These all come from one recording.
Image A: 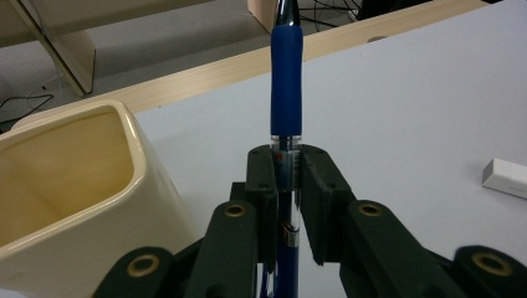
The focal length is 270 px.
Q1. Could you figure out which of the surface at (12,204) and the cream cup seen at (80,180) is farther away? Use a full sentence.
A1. Measured from the camera, the farther of the surface at (12,204) and the cream cup seen at (80,180) is the cream cup seen at (80,180).

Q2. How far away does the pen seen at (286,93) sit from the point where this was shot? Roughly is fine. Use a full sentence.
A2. The distance from the camera to the pen seen at (286,93) is 9 cm.

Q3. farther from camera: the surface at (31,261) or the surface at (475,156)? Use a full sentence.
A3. In this photo, of the surface at (31,261) and the surface at (475,156), the more distant one is the surface at (475,156).

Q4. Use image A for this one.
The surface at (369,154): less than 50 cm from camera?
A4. yes

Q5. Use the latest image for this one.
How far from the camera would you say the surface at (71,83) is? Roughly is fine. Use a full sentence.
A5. From where the picture was taken, the surface at (71,83) is about 144 cm away.

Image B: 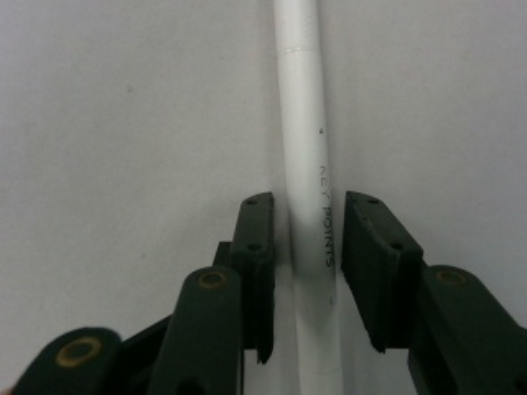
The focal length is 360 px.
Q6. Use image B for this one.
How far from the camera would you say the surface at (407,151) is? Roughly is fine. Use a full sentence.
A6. The depth of the surface at (407,151) is 11 cm.

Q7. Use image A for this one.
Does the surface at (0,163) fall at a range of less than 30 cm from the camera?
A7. yes

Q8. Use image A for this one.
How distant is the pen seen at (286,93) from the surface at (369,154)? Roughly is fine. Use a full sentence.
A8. Measured point to point, the surface at (369,154) and the pen seen at (286,93) are 20 cm apart.

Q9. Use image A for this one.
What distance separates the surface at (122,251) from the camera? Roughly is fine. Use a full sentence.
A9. The surface at (122,251) lies at roughly 13 cm from the camera.

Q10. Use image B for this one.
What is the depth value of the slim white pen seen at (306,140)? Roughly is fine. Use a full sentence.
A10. The camera's distance to the slim white pen seen at (306,140) comes out to 9 cm.

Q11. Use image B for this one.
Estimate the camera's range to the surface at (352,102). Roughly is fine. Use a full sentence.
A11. The image puts the surface at (352,102) at a depth of 11 cm.

